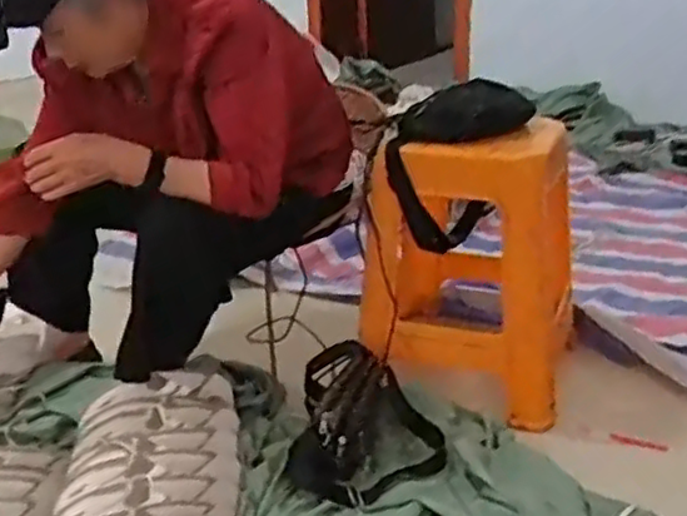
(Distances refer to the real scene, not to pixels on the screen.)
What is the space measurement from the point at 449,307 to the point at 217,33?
76.3 cm

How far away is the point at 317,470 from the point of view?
1196 millimetres

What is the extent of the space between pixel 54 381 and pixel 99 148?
0.422 m

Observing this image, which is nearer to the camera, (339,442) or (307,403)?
(339,442)

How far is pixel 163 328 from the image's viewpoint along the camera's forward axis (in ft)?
4.137

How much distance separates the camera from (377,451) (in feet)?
4.335

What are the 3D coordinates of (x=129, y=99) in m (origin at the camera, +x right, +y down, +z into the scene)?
(-0.326, -0.241, 1.275)

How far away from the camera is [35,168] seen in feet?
3.758

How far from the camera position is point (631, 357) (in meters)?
1.499

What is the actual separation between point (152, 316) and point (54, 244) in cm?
27.4

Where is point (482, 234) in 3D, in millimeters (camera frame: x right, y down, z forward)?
(342, -57, 2027)

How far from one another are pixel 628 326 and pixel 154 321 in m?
0.853

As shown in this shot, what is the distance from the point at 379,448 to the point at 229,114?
1.873 feet

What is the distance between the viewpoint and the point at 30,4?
3.662 feet

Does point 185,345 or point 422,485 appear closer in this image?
point 422,485

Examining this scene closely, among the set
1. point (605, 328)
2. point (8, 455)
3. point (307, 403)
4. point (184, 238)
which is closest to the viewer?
point (8, 455)

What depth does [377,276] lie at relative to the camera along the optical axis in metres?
1.383

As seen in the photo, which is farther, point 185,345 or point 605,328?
point 605,328

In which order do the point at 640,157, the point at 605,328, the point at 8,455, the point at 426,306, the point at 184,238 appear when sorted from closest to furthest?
1. the point at 8,455
2. the point at 184,238
3. the point at 605,328
4. the point at 426,306
5. the point at 640,157

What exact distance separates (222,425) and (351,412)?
190 millimetres

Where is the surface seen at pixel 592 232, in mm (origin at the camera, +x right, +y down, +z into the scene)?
(580, -60, 1908)

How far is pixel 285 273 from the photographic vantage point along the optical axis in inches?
70.38

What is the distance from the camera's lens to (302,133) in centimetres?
134.5
